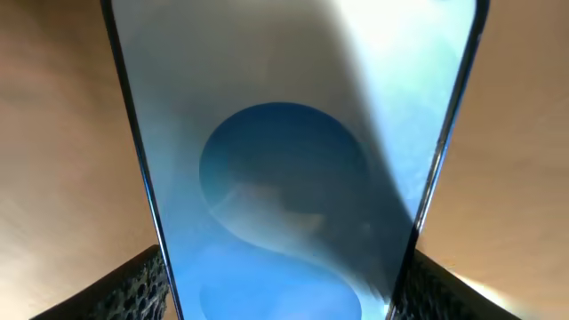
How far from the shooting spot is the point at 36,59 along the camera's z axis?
16.6 cm

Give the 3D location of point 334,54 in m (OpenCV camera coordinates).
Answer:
(0.010, -0.023, 0.062)

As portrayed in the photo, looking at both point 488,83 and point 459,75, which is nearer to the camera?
point 459,75

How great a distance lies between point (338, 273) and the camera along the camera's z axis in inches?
3.43

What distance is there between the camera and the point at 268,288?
9.1cm

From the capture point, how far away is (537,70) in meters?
0.71

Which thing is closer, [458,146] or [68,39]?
[68,39]

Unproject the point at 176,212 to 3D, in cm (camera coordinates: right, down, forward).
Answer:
(-3.1, 1.4, 8.0)

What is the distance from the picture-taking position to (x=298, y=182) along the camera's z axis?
0.07 meters

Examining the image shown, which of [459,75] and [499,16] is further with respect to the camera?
[499,16]

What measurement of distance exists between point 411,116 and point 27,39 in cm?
20.6

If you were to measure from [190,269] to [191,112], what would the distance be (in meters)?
0.05

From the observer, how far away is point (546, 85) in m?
0.70

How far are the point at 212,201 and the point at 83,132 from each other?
171mm

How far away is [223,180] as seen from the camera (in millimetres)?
76

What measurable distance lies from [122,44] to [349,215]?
0.07m

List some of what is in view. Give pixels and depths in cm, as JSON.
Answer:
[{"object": "glossy light-blue screen", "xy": [284, 160], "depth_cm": 7.3}]

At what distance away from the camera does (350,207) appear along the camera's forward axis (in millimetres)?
77
